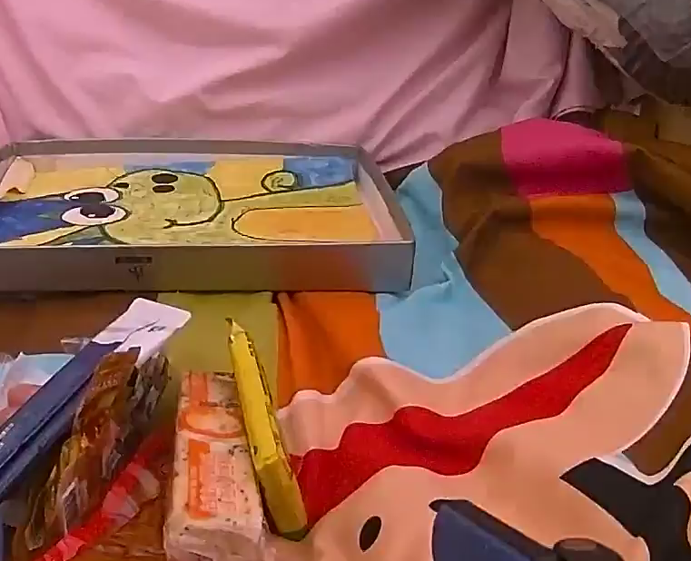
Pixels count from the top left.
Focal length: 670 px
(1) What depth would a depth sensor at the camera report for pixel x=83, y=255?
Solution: Pixel x=83, y=255 sits about 40.0 cm away.
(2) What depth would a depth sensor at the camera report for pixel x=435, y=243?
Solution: Pixel x=435, y=243 sits about 49.1 cm away.
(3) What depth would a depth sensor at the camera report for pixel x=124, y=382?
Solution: Pixel x=124, y=382 sits about 28.7 cm away.
